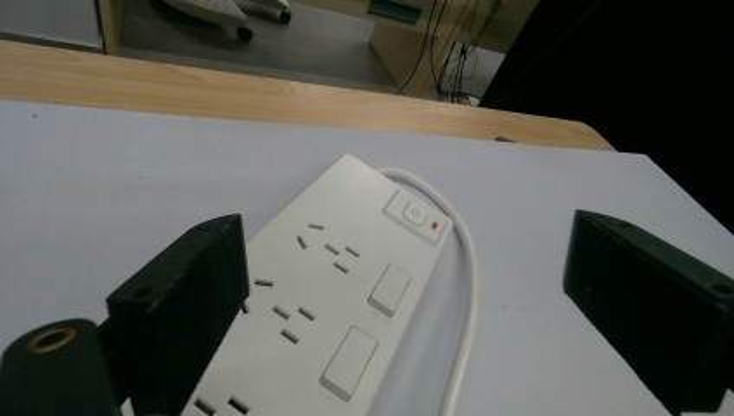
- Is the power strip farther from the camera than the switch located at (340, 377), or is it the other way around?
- the power strip
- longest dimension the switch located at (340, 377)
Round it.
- 3 cm
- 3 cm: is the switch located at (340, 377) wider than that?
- no
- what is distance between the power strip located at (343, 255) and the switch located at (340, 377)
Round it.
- 6 cm
